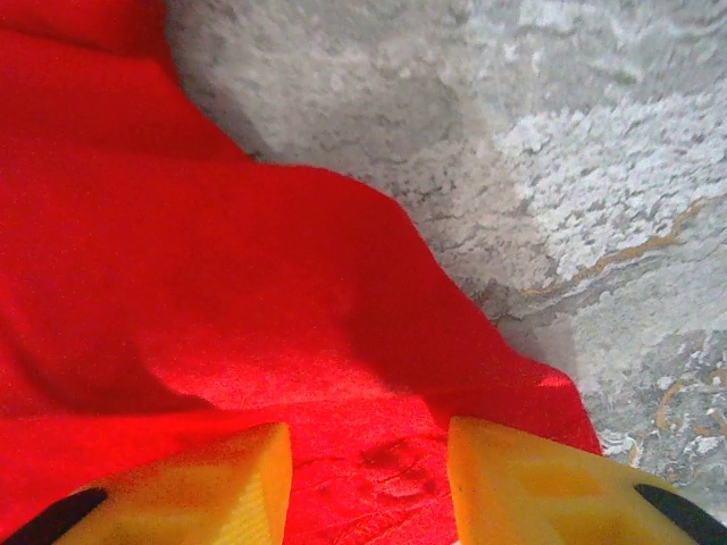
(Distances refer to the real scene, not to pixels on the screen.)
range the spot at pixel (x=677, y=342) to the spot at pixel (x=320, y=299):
3.2in
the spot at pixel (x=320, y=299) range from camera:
3.7in
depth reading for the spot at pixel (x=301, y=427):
4.2in
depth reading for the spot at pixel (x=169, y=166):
3.4in
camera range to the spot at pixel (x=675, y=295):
3.8in
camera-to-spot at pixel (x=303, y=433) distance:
4.2in
